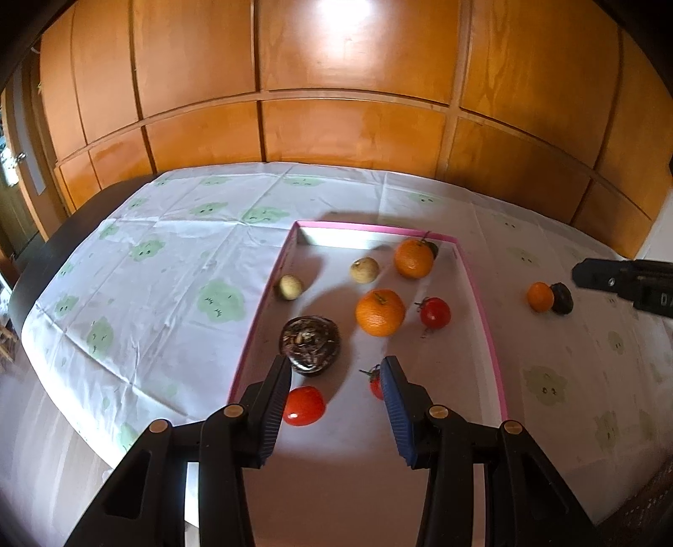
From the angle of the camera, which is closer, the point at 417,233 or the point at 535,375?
the point at 535,375

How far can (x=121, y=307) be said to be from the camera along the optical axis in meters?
0.232

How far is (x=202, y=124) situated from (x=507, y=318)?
694 mm

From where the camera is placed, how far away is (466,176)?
0.448 m

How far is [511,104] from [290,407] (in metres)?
0.585

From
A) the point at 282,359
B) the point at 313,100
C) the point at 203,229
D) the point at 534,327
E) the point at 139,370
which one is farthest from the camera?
the point at 313,100

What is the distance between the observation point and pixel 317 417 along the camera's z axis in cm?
15.8

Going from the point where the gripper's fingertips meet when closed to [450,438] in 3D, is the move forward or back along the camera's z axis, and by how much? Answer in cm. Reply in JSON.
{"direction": "back", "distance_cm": 6.9}

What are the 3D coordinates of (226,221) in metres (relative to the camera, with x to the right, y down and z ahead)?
(-0.155, -0.104, 0.337)

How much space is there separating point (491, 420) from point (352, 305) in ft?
0.518

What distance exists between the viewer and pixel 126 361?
0.187 m

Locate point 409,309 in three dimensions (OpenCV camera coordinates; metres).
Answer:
(0.071, 0.015, 0.237)

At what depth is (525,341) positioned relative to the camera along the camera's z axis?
219mm

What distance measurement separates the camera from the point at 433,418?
0.234ft

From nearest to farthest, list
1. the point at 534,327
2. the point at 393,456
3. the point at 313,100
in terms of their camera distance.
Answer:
the point at 393,456 → the point at 534,327 → the point at 313,100

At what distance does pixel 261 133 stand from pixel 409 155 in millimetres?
319

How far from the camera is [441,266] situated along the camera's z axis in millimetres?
277

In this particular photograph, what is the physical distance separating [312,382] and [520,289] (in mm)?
278

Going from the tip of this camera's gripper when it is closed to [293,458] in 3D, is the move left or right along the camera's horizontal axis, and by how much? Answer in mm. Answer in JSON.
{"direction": "left", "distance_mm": 28}

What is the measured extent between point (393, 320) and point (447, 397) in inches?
3.03

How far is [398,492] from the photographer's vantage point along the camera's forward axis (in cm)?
13.3

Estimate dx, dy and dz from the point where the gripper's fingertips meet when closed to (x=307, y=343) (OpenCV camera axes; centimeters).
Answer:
(-1.9, 0.1, 5.1)

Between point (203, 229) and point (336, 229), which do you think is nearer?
point (336, 229)

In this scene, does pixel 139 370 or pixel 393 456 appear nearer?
pixel 393 456

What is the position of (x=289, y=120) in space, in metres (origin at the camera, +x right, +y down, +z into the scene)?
(-0.093, -0.353, 0.438)

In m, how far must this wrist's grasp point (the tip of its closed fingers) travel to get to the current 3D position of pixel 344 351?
0.077

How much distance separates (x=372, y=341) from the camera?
21.3 cm
